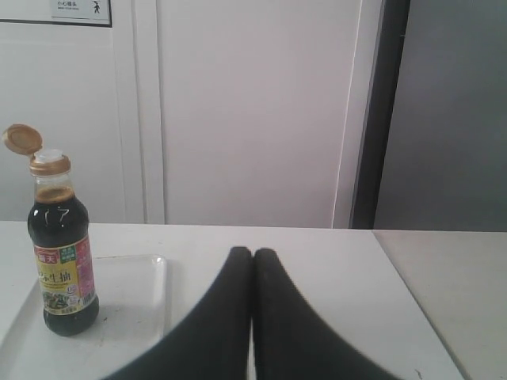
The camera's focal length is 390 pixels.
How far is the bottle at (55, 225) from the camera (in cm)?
49.9
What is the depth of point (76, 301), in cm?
49.8
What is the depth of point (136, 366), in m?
0.060
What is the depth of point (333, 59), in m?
1.098
